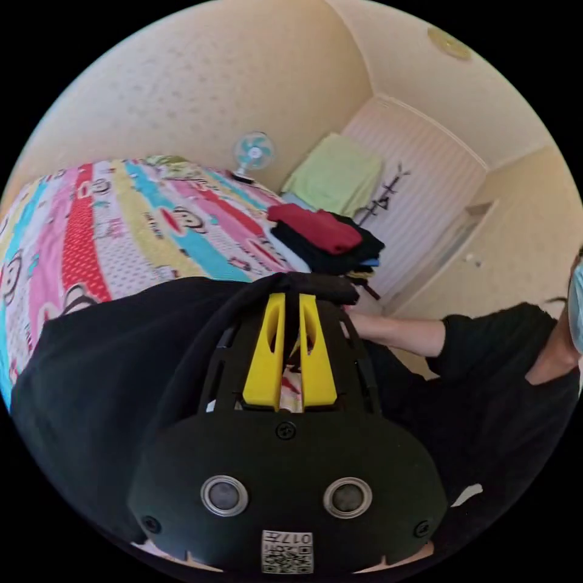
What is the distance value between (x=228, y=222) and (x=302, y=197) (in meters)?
1.846

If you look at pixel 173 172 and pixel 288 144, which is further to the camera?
pixel 288 144

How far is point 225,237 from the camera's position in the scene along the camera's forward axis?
0.583 meters

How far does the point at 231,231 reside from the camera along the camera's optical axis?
63.4 cm

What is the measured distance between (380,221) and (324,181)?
38.34 inches

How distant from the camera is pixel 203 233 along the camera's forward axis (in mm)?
528

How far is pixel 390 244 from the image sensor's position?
222.6 cm

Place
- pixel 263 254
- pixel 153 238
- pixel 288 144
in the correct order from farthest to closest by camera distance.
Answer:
pixel 288 144 > pixel 263 254 > pixel 153 238

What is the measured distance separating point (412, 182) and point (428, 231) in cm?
72.8

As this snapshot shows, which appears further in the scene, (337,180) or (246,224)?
(337,180)

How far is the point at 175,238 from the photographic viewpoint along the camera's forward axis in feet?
1.420

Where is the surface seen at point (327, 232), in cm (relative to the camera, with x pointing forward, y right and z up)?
(59.4, 11.9, 23.6)

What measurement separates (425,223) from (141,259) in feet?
9.383

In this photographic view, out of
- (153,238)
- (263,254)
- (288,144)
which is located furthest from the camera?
(288,144)

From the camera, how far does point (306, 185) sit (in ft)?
6.770

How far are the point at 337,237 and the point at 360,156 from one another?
2032 mm

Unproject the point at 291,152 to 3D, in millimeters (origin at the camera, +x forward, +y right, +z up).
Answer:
(1709, -38, 1823)

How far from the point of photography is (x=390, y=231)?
2.150 metres

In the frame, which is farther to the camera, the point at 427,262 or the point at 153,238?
the point at 427,262

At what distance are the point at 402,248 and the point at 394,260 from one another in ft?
0.746

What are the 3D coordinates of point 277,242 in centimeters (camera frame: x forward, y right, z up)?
(72.0, -7.6, 23.8)

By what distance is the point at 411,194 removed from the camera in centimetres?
178.8

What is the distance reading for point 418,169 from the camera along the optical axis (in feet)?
5.180
